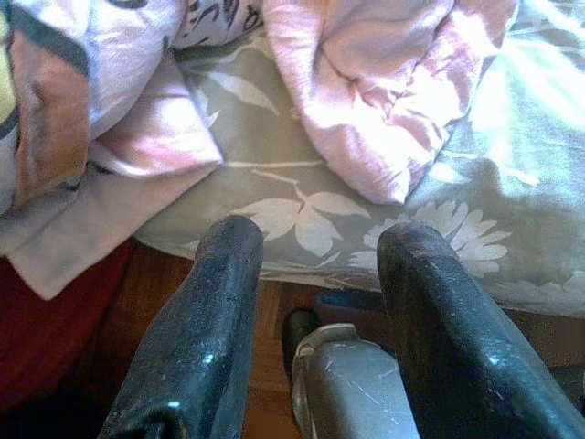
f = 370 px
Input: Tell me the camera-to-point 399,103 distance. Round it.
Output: 8 in
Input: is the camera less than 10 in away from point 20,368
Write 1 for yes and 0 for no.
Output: 0
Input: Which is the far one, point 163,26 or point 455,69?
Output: point 455,69
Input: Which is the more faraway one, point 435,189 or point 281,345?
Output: point 281,345
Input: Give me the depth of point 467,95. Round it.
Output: 8 in
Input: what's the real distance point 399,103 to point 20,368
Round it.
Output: 22 in
